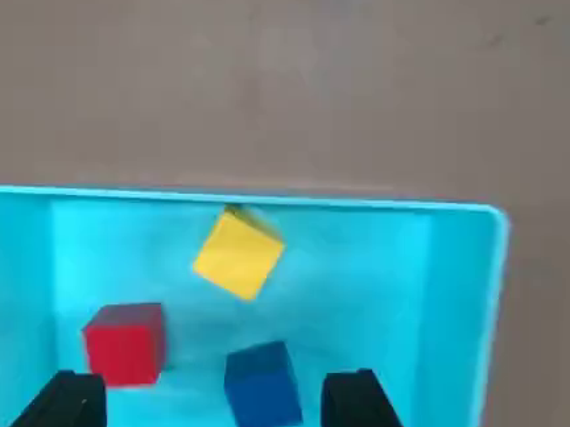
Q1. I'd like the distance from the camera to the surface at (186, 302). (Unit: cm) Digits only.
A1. 40.0

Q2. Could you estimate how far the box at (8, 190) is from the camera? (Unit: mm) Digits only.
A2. 287

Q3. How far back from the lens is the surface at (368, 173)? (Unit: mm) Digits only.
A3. 391

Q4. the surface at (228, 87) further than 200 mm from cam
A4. yes

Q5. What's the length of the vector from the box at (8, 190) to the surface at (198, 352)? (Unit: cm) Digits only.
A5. 19.7

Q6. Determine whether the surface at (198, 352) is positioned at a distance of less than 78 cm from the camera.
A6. yes

